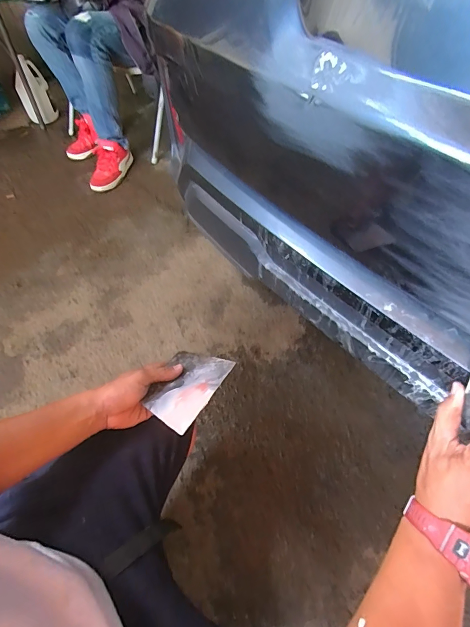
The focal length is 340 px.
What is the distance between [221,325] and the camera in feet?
3.533

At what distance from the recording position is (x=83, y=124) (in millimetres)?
1539

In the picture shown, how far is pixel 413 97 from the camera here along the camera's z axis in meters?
0.269

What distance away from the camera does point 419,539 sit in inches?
12.96

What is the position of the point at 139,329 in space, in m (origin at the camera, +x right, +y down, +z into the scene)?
(-0.299, 0.051, 1.084)

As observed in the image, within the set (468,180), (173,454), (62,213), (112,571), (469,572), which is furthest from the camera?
(62,213)

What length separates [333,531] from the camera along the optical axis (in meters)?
0.767

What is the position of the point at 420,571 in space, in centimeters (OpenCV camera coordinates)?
(16.6, 23.0, 30.8)

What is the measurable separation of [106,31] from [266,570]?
1642 mm

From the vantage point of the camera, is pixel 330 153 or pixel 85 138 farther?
pixel 85 138

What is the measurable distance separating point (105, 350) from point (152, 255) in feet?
1.276

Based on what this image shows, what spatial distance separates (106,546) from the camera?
0.455 metres

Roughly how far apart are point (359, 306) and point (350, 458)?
22.38 inches

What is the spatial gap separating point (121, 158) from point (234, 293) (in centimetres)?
85.1

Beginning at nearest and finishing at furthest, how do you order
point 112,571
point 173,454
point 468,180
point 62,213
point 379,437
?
point 468,180, point 112,571, point 173,454, point 379,437, point 62,213

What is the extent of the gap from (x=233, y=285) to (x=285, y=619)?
86.2 centimetres

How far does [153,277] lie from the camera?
3.974ft

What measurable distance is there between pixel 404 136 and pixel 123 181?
1470mm

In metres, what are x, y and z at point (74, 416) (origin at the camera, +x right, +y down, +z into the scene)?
(-0.220, 0.141, 0.472)

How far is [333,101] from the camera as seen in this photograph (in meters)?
0.308

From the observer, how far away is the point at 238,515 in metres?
0.793

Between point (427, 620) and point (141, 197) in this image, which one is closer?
point (427, 620)

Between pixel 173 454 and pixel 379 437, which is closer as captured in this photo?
pixel 173 454
